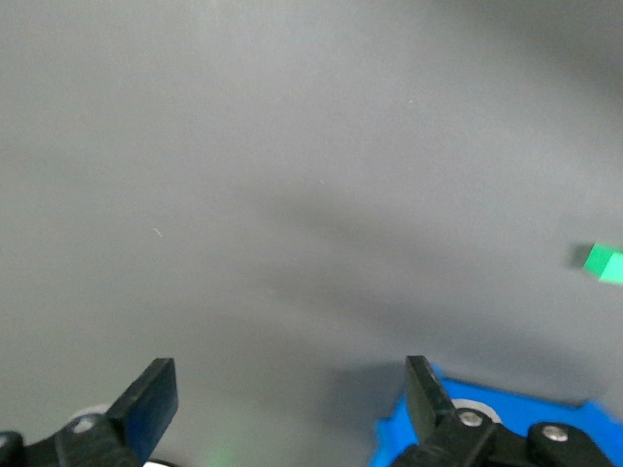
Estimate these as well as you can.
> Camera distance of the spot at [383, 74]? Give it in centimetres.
43.0
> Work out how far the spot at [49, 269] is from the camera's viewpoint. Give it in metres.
0.496
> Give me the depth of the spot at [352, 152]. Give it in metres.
0.458
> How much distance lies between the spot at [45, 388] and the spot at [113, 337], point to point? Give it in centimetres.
13.9
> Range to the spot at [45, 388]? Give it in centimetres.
55.6
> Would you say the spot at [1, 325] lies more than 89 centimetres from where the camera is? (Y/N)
N
